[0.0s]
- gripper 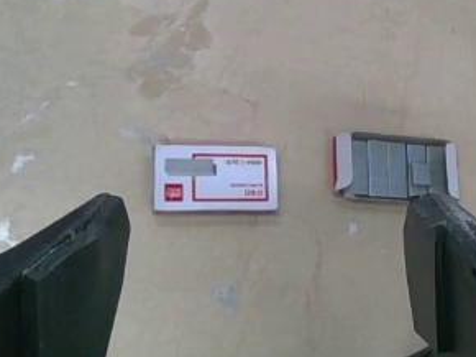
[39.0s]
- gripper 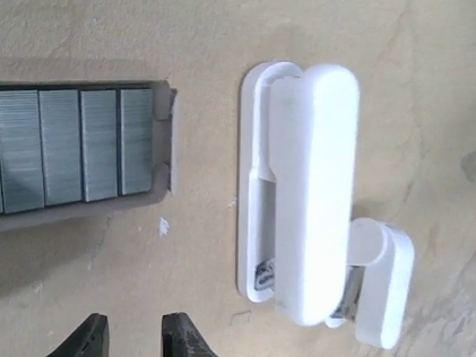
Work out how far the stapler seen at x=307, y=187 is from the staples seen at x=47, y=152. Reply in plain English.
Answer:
~9.3 centimeters
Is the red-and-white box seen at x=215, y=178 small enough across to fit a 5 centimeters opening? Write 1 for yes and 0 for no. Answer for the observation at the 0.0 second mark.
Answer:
1
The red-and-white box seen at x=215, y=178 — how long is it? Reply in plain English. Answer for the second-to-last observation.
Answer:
Estimated 6.9 centimeters.
